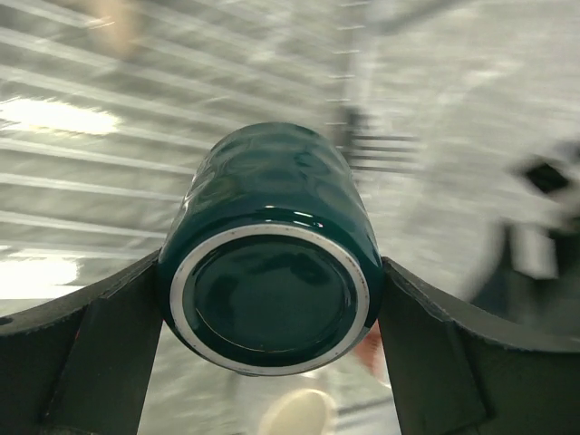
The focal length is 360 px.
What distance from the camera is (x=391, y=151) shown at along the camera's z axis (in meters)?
0.450

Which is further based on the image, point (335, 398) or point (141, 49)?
point (335, 398)

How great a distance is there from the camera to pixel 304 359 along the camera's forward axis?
0.132m

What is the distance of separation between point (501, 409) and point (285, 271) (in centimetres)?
6.7

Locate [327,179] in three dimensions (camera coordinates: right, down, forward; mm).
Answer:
(14, -14, 126)

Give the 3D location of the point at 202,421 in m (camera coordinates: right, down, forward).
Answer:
(-0.094, 0.221, 0.384)

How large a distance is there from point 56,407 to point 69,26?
1.018ft

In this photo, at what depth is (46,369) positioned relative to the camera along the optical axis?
0.071 metres

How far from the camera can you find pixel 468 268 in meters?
0.554

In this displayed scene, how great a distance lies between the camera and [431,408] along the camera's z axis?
3.46 inches

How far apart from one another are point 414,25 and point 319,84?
0.530 ft

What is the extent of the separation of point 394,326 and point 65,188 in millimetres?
291

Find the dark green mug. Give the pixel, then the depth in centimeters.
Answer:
(273, 194), 11.0 centimeters

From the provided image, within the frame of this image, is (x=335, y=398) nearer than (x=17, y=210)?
No

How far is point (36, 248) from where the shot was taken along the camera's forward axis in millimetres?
292

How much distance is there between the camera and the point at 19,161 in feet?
0.913

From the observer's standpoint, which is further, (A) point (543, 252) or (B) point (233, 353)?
(A) point (543, 252)

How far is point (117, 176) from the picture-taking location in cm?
31.2
